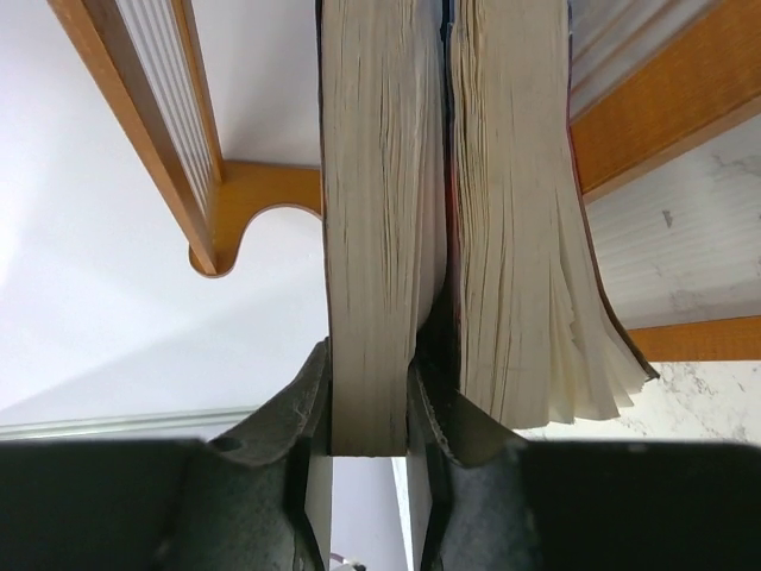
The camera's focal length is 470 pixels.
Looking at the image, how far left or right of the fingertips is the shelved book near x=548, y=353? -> Right 0.047 m.
